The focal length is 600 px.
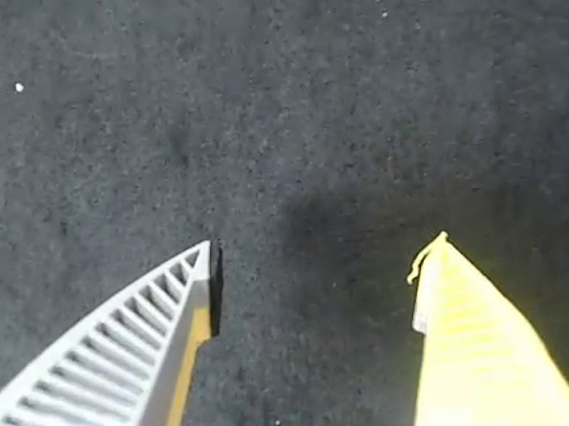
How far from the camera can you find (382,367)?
0.462ft

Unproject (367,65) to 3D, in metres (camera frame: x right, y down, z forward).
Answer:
(0.019, -0.034, 0.137)

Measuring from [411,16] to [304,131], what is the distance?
3.5 cm

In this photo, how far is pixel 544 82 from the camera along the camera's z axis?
5.13 inches

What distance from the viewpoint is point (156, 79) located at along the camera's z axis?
0.482 ft

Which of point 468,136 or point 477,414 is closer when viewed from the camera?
point 477,414

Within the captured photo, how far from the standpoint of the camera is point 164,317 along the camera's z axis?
10.4 centimetres

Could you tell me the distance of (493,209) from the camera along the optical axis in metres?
0.134

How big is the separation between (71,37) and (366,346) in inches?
4.19

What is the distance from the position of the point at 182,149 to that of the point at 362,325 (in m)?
0.060

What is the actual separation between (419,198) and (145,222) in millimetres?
66

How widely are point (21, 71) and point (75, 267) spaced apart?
0.054 metres

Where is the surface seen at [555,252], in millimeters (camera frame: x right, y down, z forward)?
(57, 8, 132)

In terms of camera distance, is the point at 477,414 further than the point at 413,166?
No

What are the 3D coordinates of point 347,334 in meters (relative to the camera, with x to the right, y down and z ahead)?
(0.014, 0.028, 0.142)

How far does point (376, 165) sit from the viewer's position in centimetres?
13.8

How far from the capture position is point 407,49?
0.135 m

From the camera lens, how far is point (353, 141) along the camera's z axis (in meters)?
0.139

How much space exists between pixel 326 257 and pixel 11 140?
8.9 centimetres

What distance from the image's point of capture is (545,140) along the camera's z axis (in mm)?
131
